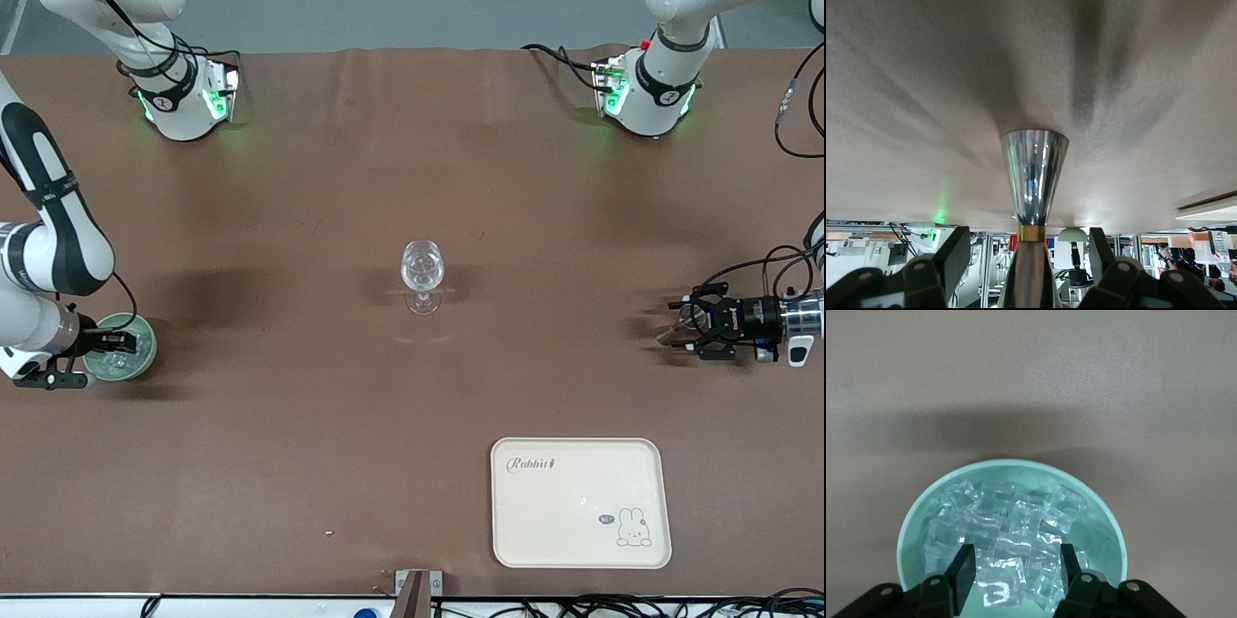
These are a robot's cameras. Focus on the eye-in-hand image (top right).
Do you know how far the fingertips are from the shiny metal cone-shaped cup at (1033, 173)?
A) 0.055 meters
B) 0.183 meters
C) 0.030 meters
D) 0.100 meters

A

